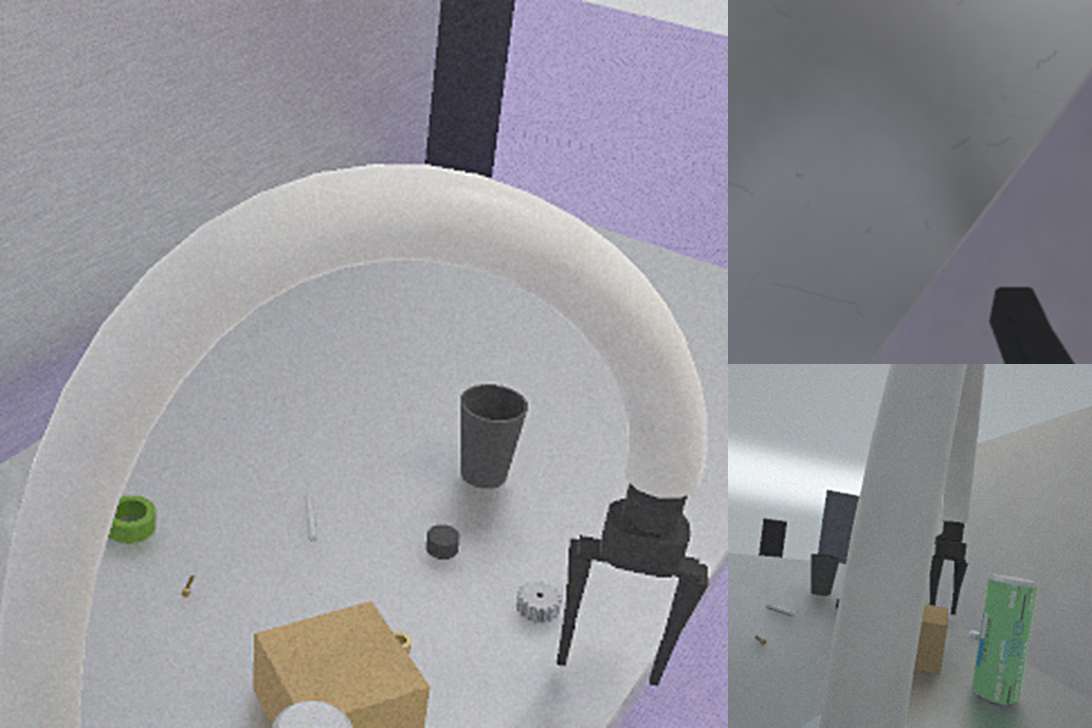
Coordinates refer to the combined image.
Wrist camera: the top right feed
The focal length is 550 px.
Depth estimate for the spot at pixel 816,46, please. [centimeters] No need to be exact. About 9 centimeters
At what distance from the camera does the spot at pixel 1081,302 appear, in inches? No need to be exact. About 23 inches
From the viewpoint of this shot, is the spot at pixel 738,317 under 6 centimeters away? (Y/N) N
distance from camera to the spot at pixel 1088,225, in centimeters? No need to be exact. About 62 centimeters
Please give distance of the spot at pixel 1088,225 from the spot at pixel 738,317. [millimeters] About 537 millimeters
